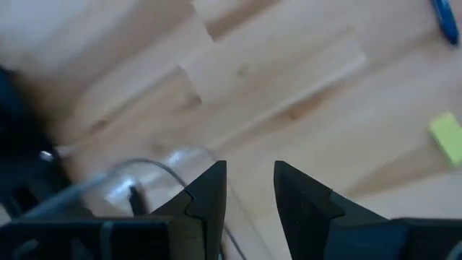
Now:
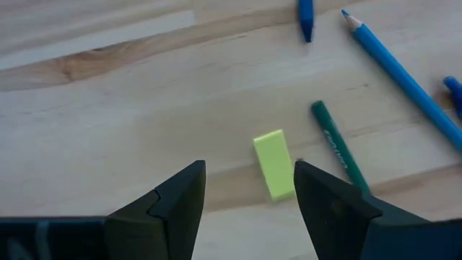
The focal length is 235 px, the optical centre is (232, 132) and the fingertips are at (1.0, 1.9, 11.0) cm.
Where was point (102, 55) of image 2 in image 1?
[311, 99]
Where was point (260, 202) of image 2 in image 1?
[441, 169]
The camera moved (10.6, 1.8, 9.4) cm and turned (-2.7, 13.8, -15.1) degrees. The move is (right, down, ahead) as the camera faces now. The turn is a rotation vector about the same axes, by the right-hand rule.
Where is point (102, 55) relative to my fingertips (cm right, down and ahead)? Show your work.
In image 1: (311, 99)
Lens distortion: small
Corrected for the turn = (311, 99) rotated by (2.7, -13.8, 15.1) degrees = (259, 103)
Disparity in x = 259 - 102 = 157 px
Pixels from centre = 259 - 232 = 27 px
Depth = (focal length · move right - pixels from centre · move ahead) / disparity = (235 · 10.6 - 27 · 9.4) / 157 = (2491 - 253.8) / 157 = 2237.2 / 157 = 14.2 cm
Right of the camera ≈ -8.0 cm
Down from the camera ≈ -4.7 cm
Offset = (right, down, depth) - fingertips = (-8.0, -4.7, 14.2) - (1.0, 1.9, 11.0) = (-9.0, -6.6, 3.2) cm
If I closed now, would that point be between the fingertips? no
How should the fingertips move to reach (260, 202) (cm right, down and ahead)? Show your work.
In image 1: (441, 169)
Lens distortion: small
Corrected for the turn = (441, 169) rotated by (2.7, -13.8, 15.1) degrees = (343, 191)
Disparity in x = 343 - 260 = 83 px
Pixels from centre = 343 - 232 = 111 px
Depth = (focal length · move right - pixels from centre · move ahead) / disparity = (235 · 10.6 - 111 · 9.4) / 83 = (2491 - 1043.4) / 83 = 1447.6 / 83 = 17.4 cm
Right of the camera = (x - centre x) · depth / focal length = (260 - 232) · 17.4 / 235 = 2.1 cm
Down from the camera = (y - centre y) · depth / focal length = (202 - 132) · 17.4 / 235 = 5.2 cm
Offset = (right, down, depth) - fingertips = (2.1, 5.2, 17.4) - (1.0, 1.9, 11.0) = (1.1, 3.3, 6.4) cm
If I closed now, would that point be between the fingertips? no
